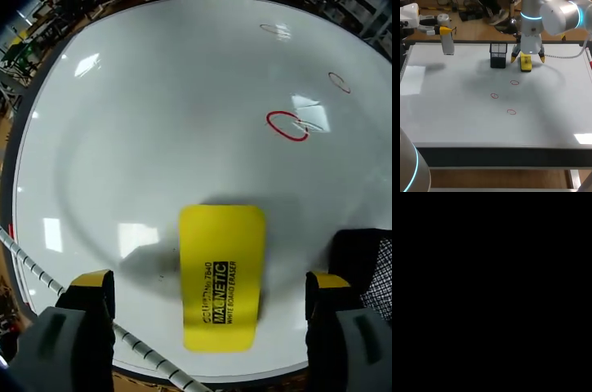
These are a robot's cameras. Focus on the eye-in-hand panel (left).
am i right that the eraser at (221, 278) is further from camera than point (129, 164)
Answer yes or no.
No

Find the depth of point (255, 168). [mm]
119 millimetres

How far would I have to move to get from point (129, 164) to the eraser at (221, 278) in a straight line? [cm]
10.6 centimetres

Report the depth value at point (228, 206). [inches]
3.8 inches

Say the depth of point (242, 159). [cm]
12.0 centimetres

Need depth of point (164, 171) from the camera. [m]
0.125 metres

